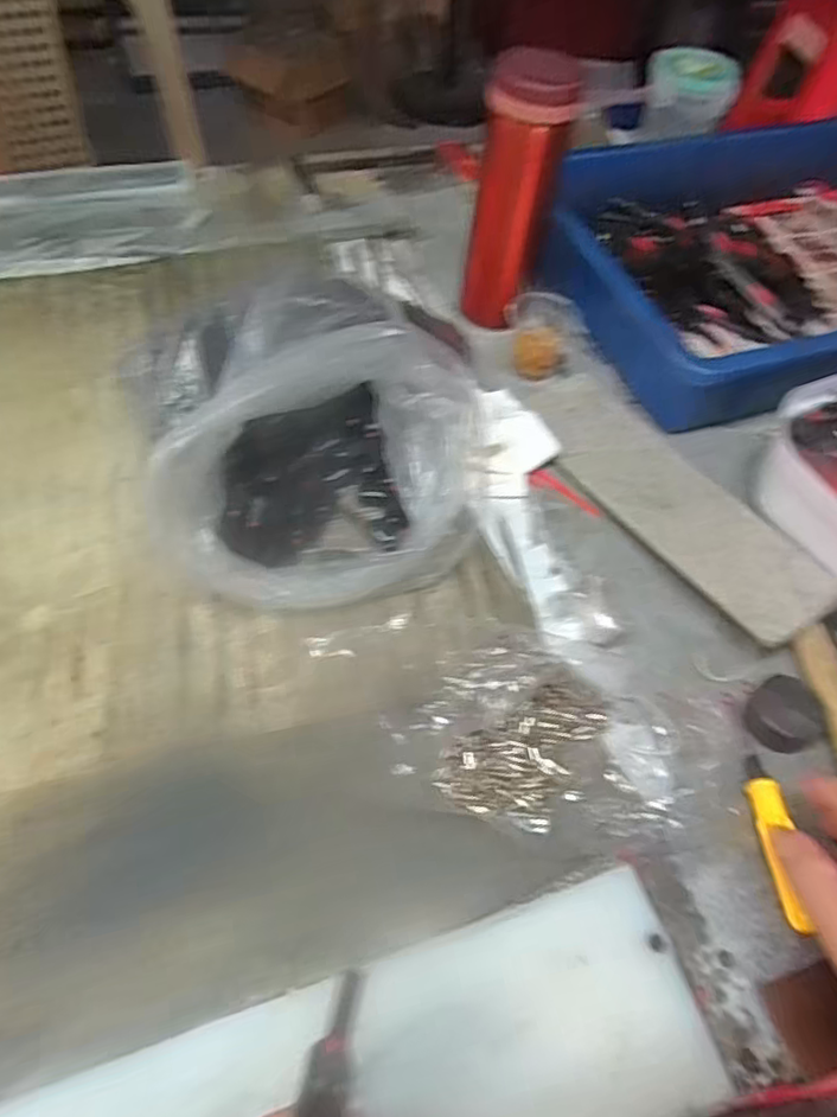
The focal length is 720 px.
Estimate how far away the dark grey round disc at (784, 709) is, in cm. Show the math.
Endpoints: (741, 713), (824, 714)
Actual span: about 4.5 cm
Span in the image = sqrt((824 - 741)^2 + (714 - 713)^2) = 83 px
Depth = focal length * actual span / span in the image = 720 * 4.5 / 83 = 39.0 cm
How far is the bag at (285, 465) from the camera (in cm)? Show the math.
Endpoints: (142, 421), (482, 423)
Actual span: about 21.2 cm
Span in the image = sqrt((482 - 142)^2 + (423 - 421)^2) = 340 px
Depth = focal length * actual span / span in the image = 720 * 21.2 / 340 = 44.9 cm
